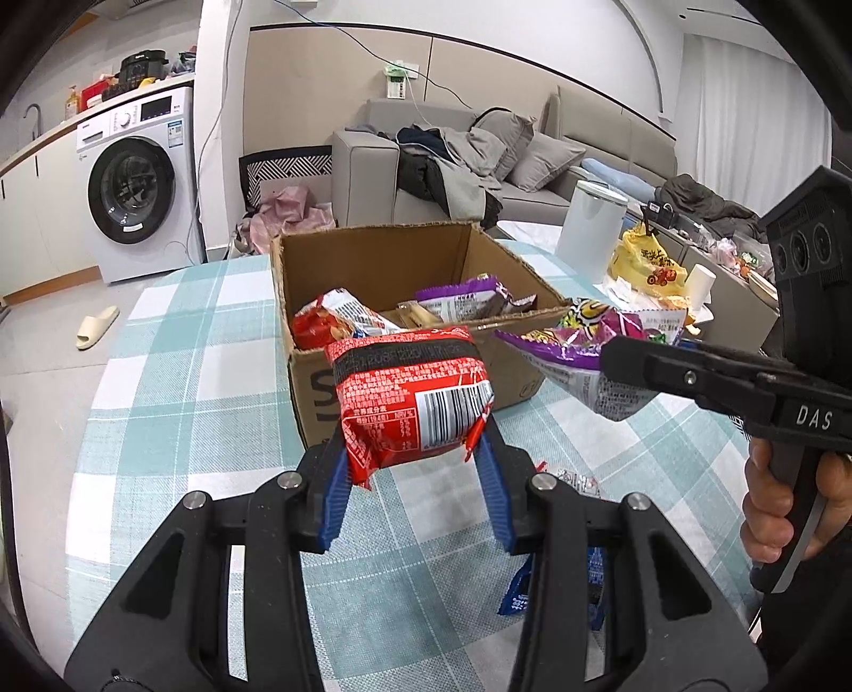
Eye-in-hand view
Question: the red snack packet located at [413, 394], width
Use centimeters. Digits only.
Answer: 5.3

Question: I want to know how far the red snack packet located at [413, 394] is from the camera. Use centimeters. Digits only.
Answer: 10.4

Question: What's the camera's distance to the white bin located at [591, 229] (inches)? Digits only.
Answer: 25.8

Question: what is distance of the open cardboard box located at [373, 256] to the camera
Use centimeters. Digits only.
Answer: 30.6

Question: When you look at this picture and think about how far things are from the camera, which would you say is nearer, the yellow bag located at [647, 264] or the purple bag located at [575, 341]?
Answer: purple bag

